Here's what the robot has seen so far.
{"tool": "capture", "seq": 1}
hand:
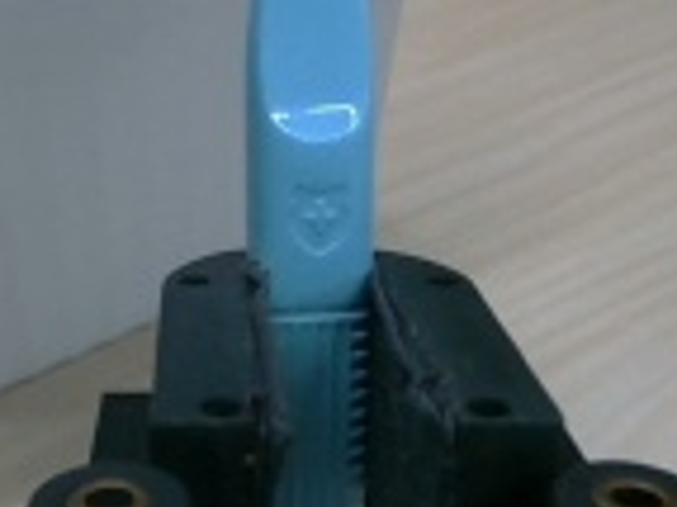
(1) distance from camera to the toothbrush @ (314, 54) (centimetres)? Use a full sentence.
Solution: The picture puts the toothbrush @ (314, 54) at a depth of 9.3 cm.
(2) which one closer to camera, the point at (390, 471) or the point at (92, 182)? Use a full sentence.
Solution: Between the point at (390, 471) and the point at (92, 182), the lens is nearest to the point at (390, 471).
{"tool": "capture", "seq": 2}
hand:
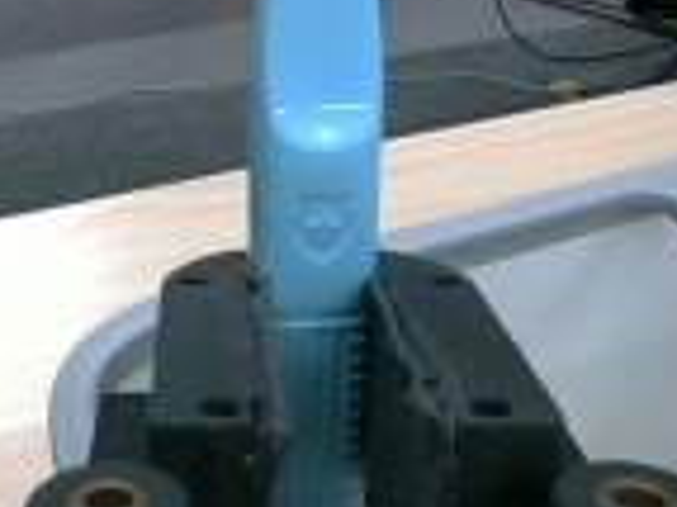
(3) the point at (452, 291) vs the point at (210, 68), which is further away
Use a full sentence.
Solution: In this photo, of the point at (452, 291) and the point at (210, 68), the more distant one is the point at (210, 68).
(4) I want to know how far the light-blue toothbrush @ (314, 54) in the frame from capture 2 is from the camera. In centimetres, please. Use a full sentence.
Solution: The light-blue toothbrush @ (314, 54) in the frame from capture 2 is at a depth of 9.4 cm.
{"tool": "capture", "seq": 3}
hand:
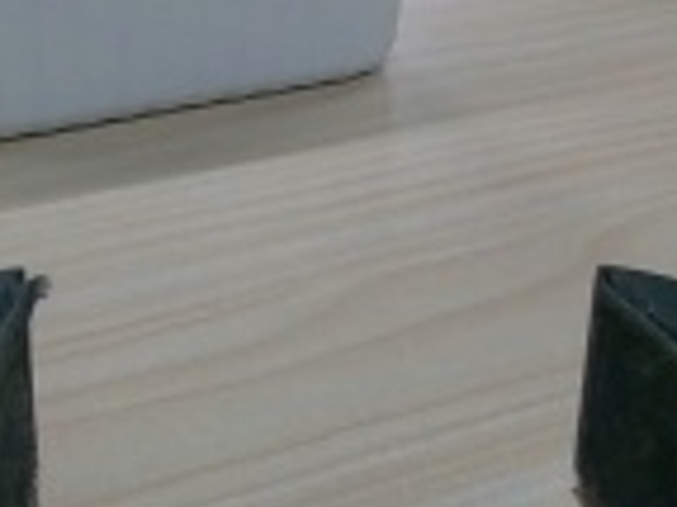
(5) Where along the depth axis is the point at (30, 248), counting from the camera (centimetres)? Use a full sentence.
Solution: In this image, the depth of the point at (30, 248) is roughly 22.3 cm.
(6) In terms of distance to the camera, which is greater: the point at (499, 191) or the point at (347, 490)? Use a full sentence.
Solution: For the point at (499, 191) versus the point at (347, 490), the deeper object is the point at (499, 191).
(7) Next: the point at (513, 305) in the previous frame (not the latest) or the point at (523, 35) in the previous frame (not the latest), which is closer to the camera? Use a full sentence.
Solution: Of the point at (513, 305) in the previous frame (not the latest) and the point at (523, 35) in the previous frame (not the latest), the one in front from the camera's view is the point at (513, 305) in the previous frame (not the latest).
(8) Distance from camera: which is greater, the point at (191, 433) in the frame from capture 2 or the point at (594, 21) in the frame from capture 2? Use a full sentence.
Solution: Ranking the point at (191, 433) in the frame from capture 2 and the point at (594, 21) in the frame from capture 2 by depth, the farther comes out as the point at (594, 21) in the frame from capture 2.
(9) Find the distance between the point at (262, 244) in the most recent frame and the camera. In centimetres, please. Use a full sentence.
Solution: Measured from the camera, the point at (262, 244) in the most recent frame is 23.7 cm away.
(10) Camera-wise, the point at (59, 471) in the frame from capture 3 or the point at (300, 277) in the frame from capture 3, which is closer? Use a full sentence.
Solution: In the depth comparison of the point at (59, 471) in the frame from capture 3 and the point at (300, 277) in the frame from capture 3, the closer one is the point at (59, 471) in the frame from capture 3.
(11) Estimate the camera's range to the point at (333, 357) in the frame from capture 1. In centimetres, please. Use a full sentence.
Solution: The distance between the lens and the point at (333, 357) in the frame from capture 1 is 9.7 cm.
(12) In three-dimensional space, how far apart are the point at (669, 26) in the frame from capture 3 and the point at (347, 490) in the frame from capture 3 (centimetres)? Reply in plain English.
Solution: Straight-line distance, the point at (669, 26) in the frame from capture 3 to the point at (347, 490) in the frame from capture 3: 26.9 cm.
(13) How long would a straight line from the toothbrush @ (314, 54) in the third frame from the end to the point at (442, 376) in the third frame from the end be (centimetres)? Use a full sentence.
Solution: The estimated distance from the point at (442, 376) in the third frame from the end to the toothbrush @ (314, 54) in the third frame from the end is 3.1 cm.
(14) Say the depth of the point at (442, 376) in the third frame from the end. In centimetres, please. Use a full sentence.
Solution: The camera is separated from the point at (442, 376) in the third frame from the end by 8.2 cm.
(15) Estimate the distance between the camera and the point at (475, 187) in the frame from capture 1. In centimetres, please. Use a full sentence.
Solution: The point at (475, 187) in the frame from capture 1 has a depth from the camera of 32.4 cm.
